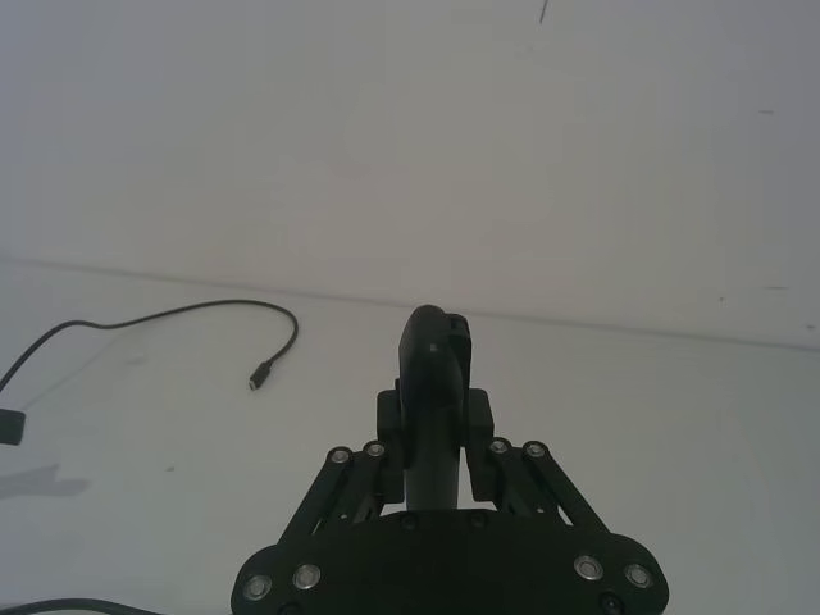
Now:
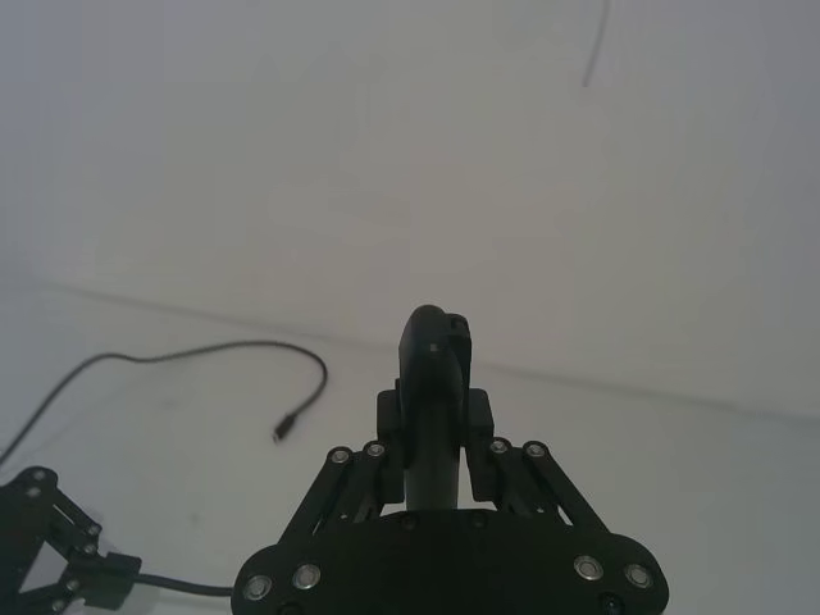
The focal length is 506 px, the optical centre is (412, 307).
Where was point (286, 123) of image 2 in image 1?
[236, 70]
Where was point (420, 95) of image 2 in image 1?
[372, 30]
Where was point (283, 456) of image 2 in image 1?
[259, 405]
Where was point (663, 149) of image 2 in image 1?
[619, 70]
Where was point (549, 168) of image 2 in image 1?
[507, 99]
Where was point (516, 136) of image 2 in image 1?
[473, 67]
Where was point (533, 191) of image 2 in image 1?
[493, 124]
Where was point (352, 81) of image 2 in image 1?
[301, 19]
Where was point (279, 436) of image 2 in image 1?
[255, 384]
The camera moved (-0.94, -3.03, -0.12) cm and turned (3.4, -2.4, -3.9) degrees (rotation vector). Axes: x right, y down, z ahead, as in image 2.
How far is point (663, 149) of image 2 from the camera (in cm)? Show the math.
In image 1: (619, 70)
Lens distortion: small
With the camera's turn undone = (619, 70) rotated by (-3.4, 2.4, 3.9) degrees = (653, 117)
Disparity in y = 117 − 149 = -32 px
Pixels from centre = 117 − 307 = -190 px
Depth = (focal length × move down − pixels from centre × move ahead) / disparity = (506 × (-3.03) − (-190) × (-0.12)) / (-32) = (-1533.18 − 22.8) / (-32) = -1555.98 / (-32) = 48.6 cm
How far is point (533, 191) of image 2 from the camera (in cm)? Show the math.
In image 1: (493, 124)
Lens distortion: small
With the camera's turn undone = (493, 124) rotated by (-3.4, 2.4, 3.9) degrees = (524, 162)
Disparity in y = 162 − 191 = -29 px
Pixels from centre = 162 − 307 = -145 px
Depth = (focal length × move down − pixels from centre × move ahead) / disparity = (506 × (-3.03) − (-145) × (-0.12)) / (-29) = (-1533.18 − 17.4) / (-29) = -1550.58 / (-29) = 53.5 cm
